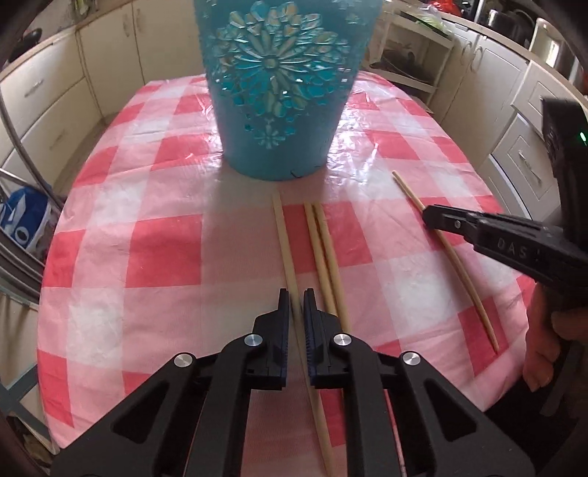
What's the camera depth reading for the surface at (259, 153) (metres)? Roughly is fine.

0.16 m

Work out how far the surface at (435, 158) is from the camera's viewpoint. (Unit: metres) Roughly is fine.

0.23 m

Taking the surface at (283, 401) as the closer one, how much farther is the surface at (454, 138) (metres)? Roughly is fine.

0.67 m

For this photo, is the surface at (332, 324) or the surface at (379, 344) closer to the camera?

the surface at (332, 324)

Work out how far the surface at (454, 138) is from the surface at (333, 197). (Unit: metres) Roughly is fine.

1.02 m

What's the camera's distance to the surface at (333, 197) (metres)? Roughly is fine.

0.18 m

